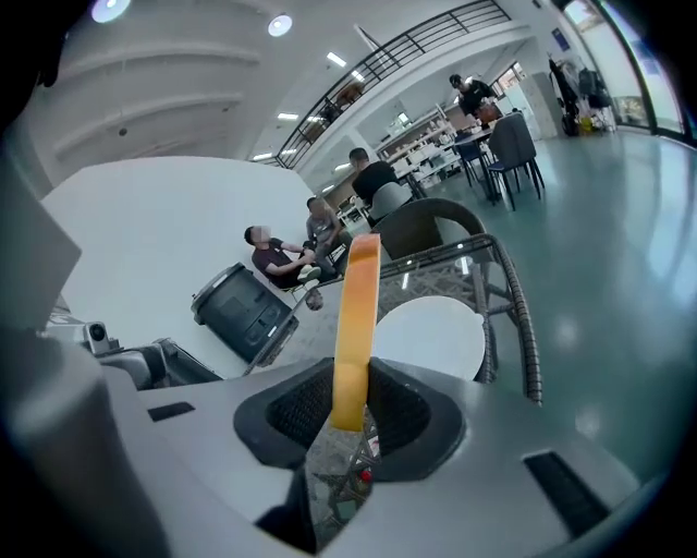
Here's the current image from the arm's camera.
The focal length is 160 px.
Relative to the camera, is pixel (209, 189) farther off than the bread at (355, 316)? Answer yes or no.
Yes
Let me know whether pixel (288, 205) is farther from the camera than 2 m. Answer yes or no.
Yes
Between pixel (230, 150) and pixel (462, 185), which is further from where the shot was taken?
Pixel (230, 150)
what is distance of pixel (333, 373) to the camera
0.10 m
Tell which is farther away: pixel (489, 211) or pixel (398, 254).
Pixel (489, 211)
